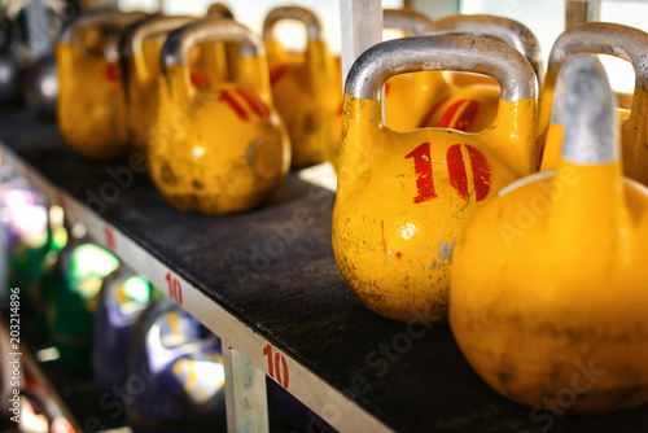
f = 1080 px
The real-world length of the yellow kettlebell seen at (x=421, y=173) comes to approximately 27.6 cm.
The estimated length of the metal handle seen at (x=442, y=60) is 16.7 cm.
